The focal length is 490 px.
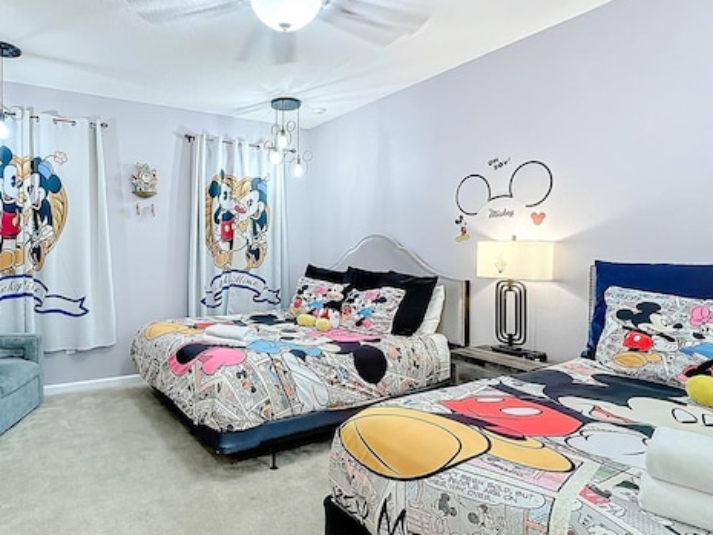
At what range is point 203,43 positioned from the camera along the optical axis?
120 inches

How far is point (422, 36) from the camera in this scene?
301 centimetres

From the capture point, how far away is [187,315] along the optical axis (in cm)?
465

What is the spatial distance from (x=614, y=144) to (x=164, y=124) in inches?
148

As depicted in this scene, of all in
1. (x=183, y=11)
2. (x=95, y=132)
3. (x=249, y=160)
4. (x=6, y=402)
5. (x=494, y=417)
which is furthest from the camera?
(x=249, y=160)

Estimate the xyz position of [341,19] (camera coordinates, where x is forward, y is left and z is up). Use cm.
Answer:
(272, 9, 142)

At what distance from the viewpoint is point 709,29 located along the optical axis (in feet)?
7.61

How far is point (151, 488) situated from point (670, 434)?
7.62ft

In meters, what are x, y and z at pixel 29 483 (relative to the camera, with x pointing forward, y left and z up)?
(2.54, 1.68, -1.10)

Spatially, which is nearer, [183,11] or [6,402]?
[183,11]

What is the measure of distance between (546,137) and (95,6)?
2.72 m

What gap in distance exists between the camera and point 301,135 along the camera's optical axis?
531 cm

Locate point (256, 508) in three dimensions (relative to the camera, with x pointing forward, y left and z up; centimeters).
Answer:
(234, 47, -111)

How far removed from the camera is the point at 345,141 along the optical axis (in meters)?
4.78

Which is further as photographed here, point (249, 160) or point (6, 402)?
point (249, 160)

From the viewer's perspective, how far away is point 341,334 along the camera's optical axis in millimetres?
3440

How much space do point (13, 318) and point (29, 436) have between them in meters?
1.17

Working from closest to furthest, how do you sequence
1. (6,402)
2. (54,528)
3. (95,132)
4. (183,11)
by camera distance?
(54,528), (183,11), (6,402), (95,132)

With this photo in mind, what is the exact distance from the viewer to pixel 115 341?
4316 millimetres

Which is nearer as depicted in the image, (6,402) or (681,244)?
(681,244)

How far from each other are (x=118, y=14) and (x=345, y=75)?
1.63 metres

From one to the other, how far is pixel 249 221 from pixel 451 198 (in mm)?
2192

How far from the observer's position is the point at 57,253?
4.01 meters
